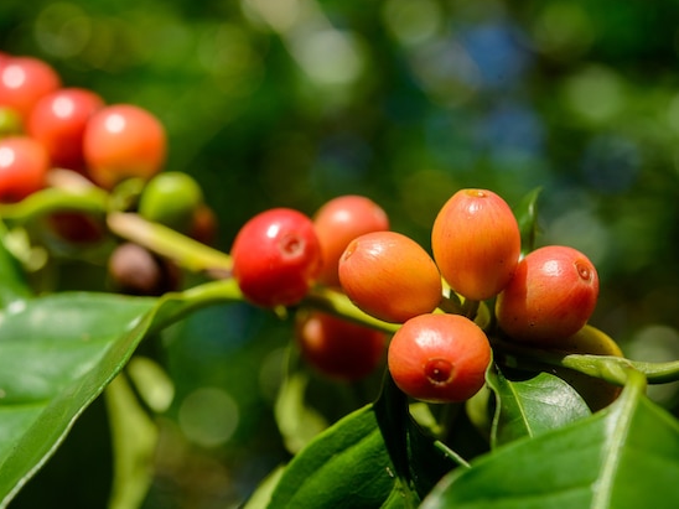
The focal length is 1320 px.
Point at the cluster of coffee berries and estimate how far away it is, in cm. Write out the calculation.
Location: (418, 286)
Edge pixels: (234, 264), (594, 306)
Apparent span = √((594 - 234)² + (306 - 264)²) = 362 px
Real span ≈ 5.1 cm
Depth = focal length × real span / apparent span = 1320 × 5.1 / 362 = 18.6 cm
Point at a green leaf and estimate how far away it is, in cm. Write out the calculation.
Location: (409, 442)
Edge pixels: (385, 377), (430, 489)
Apparent span = √((430 - 385)² + (489 - 377)²) = 121 px
Real span ≈ 1.7 cm
Depth = focal length × real span / apparent span = 1320 × 1.7 / 121 = 18.5 cm
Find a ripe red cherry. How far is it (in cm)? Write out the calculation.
Location: (476, 243)
Edge pixels: (472, 190), (480, 300)
Apparent span = √((480 - 472)² + (300 - 190)²) = 110 px
Real span ≈ 1.5 cm
Depth = focal length × real span / apparent span = 1320 × 1.5 / 110 = 18.0 cm
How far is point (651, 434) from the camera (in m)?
0.162
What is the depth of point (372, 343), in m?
0.239
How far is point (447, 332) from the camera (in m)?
0.176
